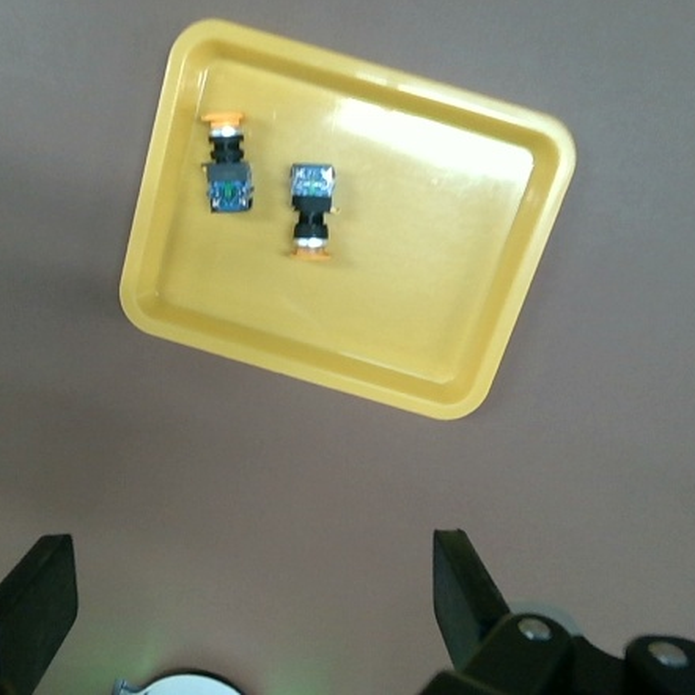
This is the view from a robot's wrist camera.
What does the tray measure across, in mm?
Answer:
about 332 mm
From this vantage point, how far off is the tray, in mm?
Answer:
about 535 mm
